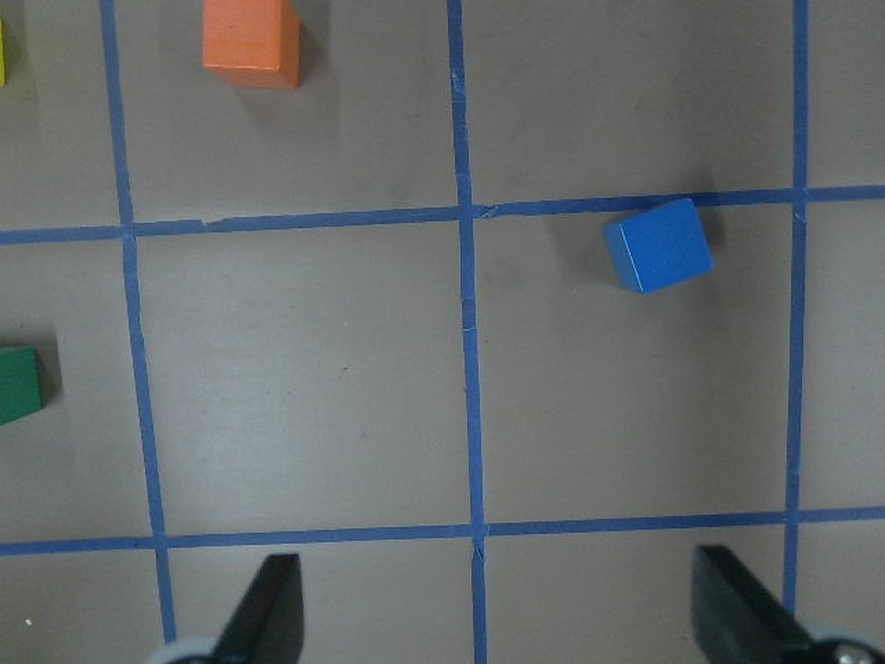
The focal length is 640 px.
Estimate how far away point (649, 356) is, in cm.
47.0
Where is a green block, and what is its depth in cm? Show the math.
Pixel: (20, 383)
Edge pixels: (20, 347), (20, 417)
Apparent size = 417 - 347 = 70 px
Real size ≈ 5.0 cm
Distance = focal length * real size / apparent size = 640 * 5.0 / 70 = 45.7 cm
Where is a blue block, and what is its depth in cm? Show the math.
Pixel: (658, 249)
Edge pixels: (614, 263), (703, 232)
Apparent size = sqrt((703 - 614)^2 + (263 - 232)^2) = 94 px
Real size ≈ 6.1 cm
Distance = focal length * real size / apparent size = 640 * 6.1 / 94 = 41.5 cm
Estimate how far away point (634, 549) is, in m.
0.49
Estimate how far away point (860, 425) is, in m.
0.47
